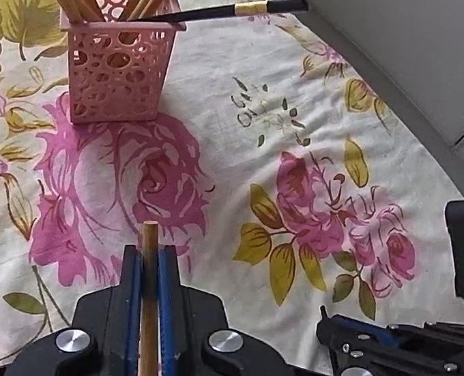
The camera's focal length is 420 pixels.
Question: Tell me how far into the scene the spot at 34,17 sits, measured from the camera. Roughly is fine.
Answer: Looks like 34 cm.

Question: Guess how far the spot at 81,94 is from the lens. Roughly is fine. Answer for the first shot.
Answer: The depth is 28 cm.

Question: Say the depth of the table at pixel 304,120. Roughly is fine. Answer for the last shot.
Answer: Estimated at 37 cm.

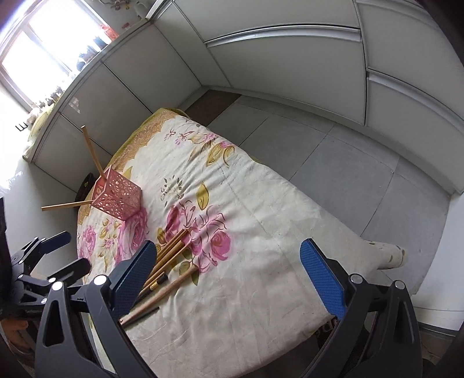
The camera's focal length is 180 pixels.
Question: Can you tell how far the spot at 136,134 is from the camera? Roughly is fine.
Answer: I'd say 59 cm.

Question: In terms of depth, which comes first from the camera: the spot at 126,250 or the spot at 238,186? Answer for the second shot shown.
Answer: It looks like the spot at 238,186 is nearer.

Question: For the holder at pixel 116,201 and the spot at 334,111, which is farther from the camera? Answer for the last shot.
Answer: The spot at 334,111, by depth.

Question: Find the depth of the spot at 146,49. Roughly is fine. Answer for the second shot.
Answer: Depth: 76 cm.

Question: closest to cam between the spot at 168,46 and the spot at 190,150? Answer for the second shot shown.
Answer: The spot at 190,150 is in front.

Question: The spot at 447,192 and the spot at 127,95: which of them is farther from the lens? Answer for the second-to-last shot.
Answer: The spot at 447,192.

